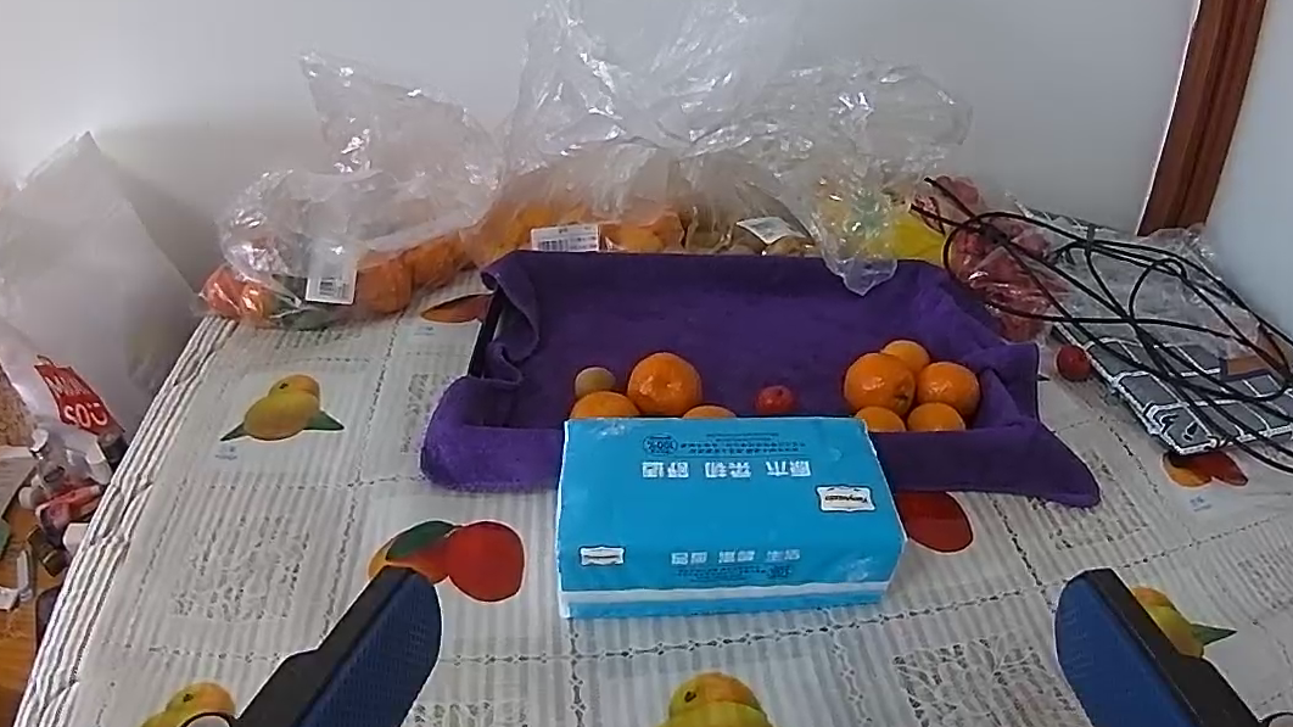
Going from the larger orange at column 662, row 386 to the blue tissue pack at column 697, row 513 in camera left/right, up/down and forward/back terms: 27 mm to the right, 52 mm down and 106 mm back.
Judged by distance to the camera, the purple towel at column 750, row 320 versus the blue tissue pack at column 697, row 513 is farther.
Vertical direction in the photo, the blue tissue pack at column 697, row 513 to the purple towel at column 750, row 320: up.
